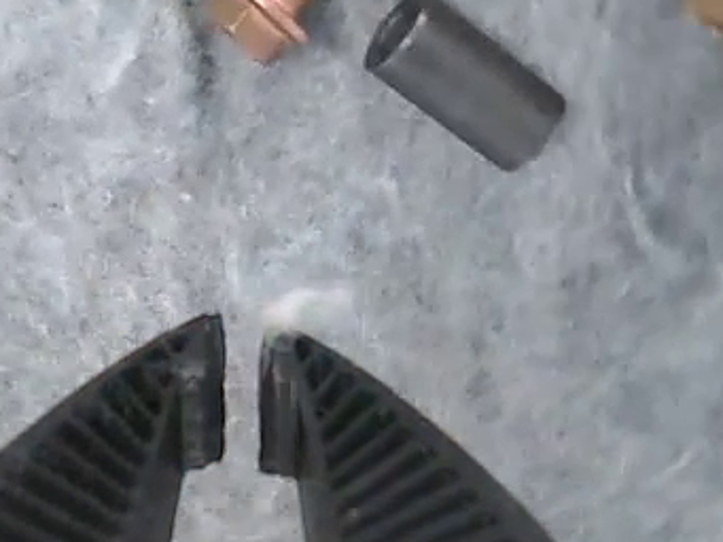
deeper object, pixel <113, 352> vs pixel <310, 452> = pixel <113, 352>
pixel <545, 197> depth (from camera) (meters) = 0.20
line length pixel <310, 452> to pixel <503, 430> (meters) = 0.11
